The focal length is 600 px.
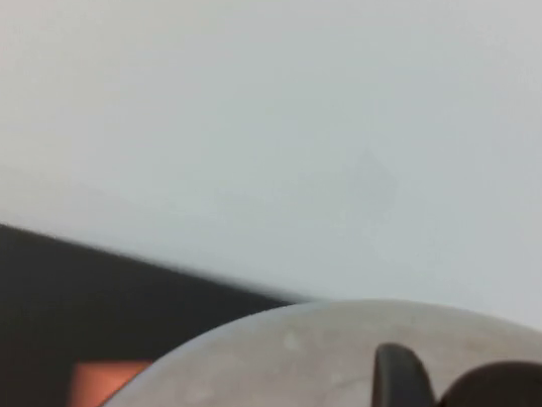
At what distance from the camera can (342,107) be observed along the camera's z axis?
0.975ft

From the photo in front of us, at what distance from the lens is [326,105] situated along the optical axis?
0.979 feet

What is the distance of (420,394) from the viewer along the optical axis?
94 mm

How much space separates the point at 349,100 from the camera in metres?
0.296

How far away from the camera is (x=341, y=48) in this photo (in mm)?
289

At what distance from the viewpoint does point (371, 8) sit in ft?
0.921
